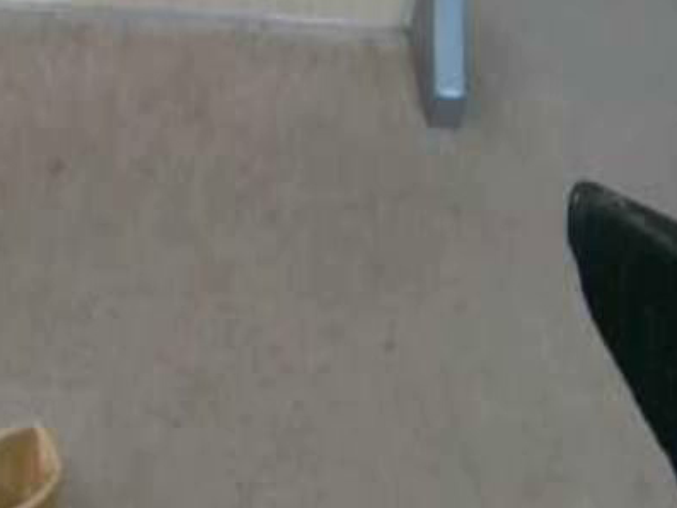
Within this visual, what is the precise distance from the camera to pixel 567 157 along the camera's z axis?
0.844m

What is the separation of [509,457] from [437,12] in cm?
37.5

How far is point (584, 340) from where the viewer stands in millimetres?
685

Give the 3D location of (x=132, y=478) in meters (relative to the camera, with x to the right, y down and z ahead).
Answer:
(-0.130, 0.107, 0.518)

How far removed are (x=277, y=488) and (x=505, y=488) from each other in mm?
150

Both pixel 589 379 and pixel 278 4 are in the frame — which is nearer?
pixel 589 379

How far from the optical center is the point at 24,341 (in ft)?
1.862

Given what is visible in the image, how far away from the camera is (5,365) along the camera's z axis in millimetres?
551

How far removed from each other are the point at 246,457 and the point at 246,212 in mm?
203

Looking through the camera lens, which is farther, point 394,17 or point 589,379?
point 394,17

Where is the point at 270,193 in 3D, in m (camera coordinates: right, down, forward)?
(-0.060, -0.039, 0.725)

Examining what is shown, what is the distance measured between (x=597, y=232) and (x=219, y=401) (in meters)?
0.469

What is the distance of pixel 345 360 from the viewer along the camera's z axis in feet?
2.033

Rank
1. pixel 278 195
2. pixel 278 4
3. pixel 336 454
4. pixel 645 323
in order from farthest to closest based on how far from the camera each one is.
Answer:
pixel 278 4
pixel 278 195
pixel 336 454
pixel 645 323

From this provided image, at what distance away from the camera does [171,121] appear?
765mm

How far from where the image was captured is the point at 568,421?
0.628m

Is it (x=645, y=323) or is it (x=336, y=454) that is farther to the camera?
(x=336, y=454)

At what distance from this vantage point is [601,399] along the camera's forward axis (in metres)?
0.647

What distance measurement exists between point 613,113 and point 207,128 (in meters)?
0.416

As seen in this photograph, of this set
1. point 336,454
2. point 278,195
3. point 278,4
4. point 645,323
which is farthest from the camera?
point 278,4

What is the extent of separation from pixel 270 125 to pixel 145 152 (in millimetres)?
124

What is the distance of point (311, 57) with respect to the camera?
88.0 centimetres

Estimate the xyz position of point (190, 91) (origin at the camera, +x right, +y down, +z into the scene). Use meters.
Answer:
(-0.144, -0.118, 0.803)
